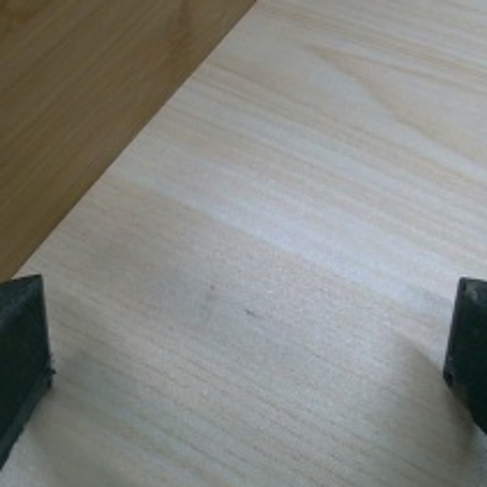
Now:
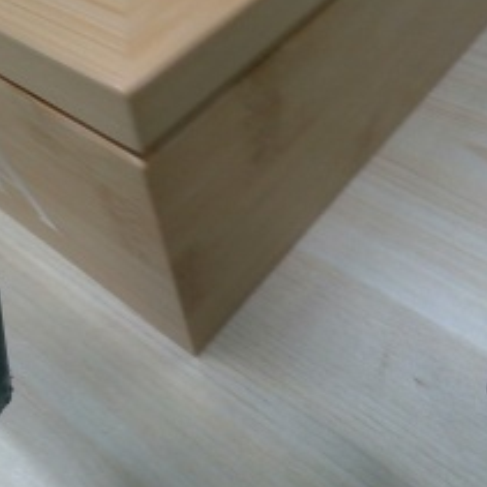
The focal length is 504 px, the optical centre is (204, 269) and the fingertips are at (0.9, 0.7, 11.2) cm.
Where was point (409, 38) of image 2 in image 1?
out of view
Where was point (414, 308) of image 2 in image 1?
[245, 228]
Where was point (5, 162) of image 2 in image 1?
out of view
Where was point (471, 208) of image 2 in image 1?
[309, 113]
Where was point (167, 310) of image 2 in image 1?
out of view
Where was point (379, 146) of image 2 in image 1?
[208, 52]
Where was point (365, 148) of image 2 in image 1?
[184, 50]
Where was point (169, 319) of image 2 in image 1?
out of view
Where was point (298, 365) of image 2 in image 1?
[107, 311]
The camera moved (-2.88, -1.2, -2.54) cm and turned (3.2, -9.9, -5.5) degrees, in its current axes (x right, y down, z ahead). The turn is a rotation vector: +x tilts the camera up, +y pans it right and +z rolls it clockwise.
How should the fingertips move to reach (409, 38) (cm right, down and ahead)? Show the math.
Same point in image 1: out of view, so can't triangulate
Depth by eye ~ 14.1 cm
Right of the camera = (x - centre x) * depth / focal length = (409 - 204) * 14.1 / 504 = 5.7 cm
Down from the camera = (y - centre y) * depth / focal length = (38 - 269) * 14.1 / 504 = -6.5 cm
Offset = (right, down, depth) - fingertips = (5.7, -6.5, 14.1) - (0.9, 0.7, 11.2) = (4.8, -7.2, 2.9) cm
Between the fingers? no
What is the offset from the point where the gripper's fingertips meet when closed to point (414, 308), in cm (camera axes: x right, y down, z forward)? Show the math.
Same point in image 1: (245, 228)
Lens distortion: small
Without the rotation = (245, 228) rotated by (-3.2, 9.9, 5.5) degrees = (337, 264)
Shift in x = 337 - 414 = -77 px
Pixels from centre = 337 - 204 = 133 px
Depth = (focal length * move right - pixels from centre * move ahead) / shift = (504 * (-2.88) - 133 * (-2.54)) / (-77) = (-1451.52 - (-337.82)) / (-77) = -1113.7 / (-77) = 14.5 cm
Right of the camera = (x - centre x) * depth / focal length = (414 - 204) * 14.5 / 504 = 6.0 cm
Down from the camera = (y - centre y) * depth / focal length = (308 - 269) * 14.5 / 504 = 1.1 cm
Offset = (right, down, depth) - fingertips = (6.0, 1.1, 14.5) - (0.9, 0.7, 11.2) = (5.1, 0.4, 3.3) cm
Between the fingers? no
